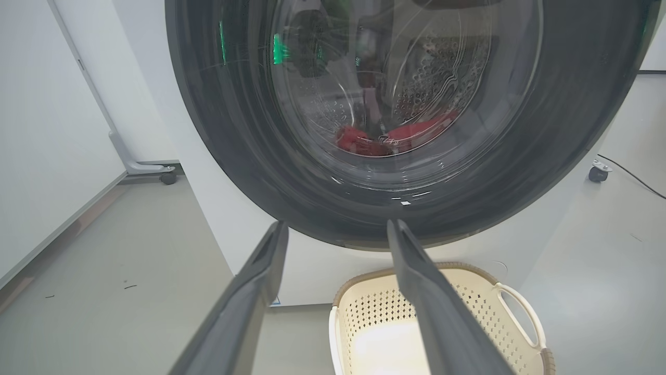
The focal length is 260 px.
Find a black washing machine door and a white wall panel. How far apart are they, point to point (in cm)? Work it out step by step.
Black washing machine door: at (234, 130), depth ≈ 27.8 cm
White wall panel: at (47, 130), depth ≈ 71.1 cm
Offset in the image plane ≈ 73.3 cm
Depth offset = 71.1 − 27.8 = 43.3 cm
Total distance = √(offset in the image plane² + depth offset²) = √(73.3² + 43.3²) = 85.1 cm
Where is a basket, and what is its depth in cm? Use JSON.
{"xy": [468, 266], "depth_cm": 42.2}
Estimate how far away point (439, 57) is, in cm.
30.7
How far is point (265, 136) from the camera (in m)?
0.296
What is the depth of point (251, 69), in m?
0.270
